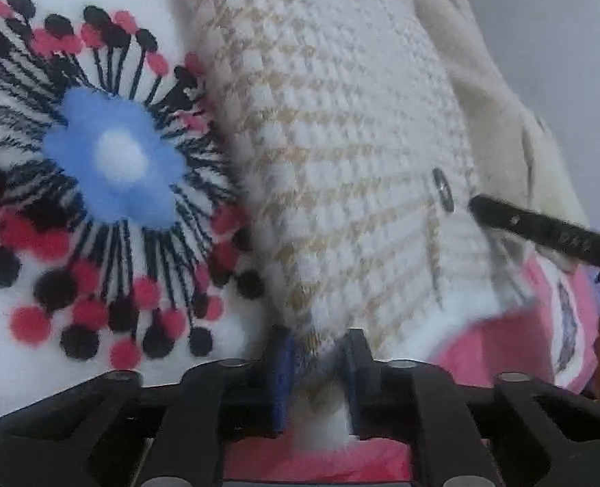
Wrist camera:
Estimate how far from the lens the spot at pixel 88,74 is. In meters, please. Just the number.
0.13

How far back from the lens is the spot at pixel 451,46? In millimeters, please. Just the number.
438

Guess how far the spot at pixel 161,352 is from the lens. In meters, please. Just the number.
0.13

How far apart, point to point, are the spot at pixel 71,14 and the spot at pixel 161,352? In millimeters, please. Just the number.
100

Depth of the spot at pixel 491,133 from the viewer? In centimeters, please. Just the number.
40

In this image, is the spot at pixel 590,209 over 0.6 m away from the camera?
Yes

